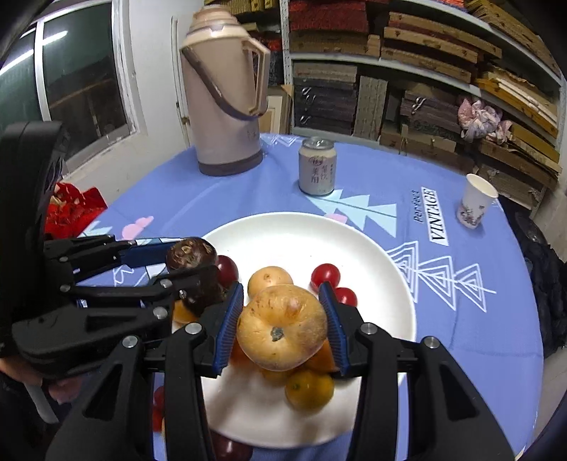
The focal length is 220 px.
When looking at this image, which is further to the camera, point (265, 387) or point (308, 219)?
point (308, 219)

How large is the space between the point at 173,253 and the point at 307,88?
1353 millimetres

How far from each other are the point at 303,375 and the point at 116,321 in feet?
0.427

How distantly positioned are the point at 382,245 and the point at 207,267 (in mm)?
239

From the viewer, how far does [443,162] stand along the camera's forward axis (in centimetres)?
95.6

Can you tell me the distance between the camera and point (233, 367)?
0.562 ft

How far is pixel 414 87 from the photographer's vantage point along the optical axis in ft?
2.768

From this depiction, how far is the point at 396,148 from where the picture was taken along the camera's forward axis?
108.9cm

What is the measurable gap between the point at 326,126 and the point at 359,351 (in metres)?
1.411

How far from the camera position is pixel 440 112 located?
822mm

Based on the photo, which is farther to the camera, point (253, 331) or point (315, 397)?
point (315, 397)

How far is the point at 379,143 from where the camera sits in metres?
1.144

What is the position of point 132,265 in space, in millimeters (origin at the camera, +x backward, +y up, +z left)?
(-140, -25, 115)

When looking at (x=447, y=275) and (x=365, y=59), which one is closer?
(x=447, y=275)

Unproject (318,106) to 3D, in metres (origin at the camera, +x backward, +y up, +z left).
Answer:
(-1.173, 0.790, -0.235)

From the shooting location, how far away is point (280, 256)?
268 millimetres

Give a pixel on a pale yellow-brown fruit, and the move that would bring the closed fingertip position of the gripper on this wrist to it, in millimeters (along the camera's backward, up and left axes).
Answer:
(281, 327), offset (35, -7, 0)

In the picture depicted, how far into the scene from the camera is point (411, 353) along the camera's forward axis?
64 millimetres
